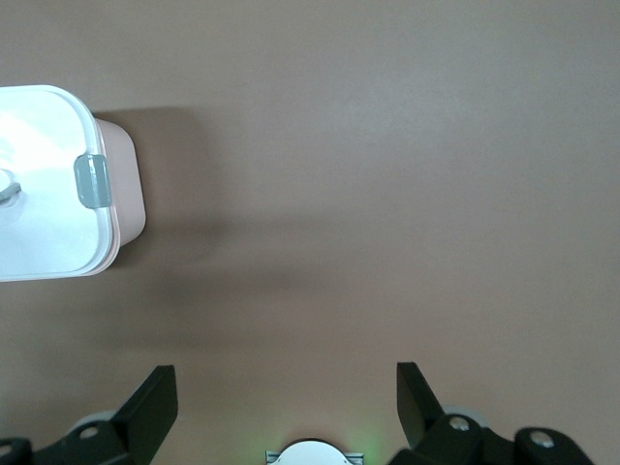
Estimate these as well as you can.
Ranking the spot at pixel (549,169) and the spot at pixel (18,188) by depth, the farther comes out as the spot at pixel (549,169).
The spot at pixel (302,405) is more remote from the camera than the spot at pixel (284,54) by 12.6 cm.
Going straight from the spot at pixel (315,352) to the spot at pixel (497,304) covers 32.3 cm.
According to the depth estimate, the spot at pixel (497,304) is 63.0 cm from the camera.
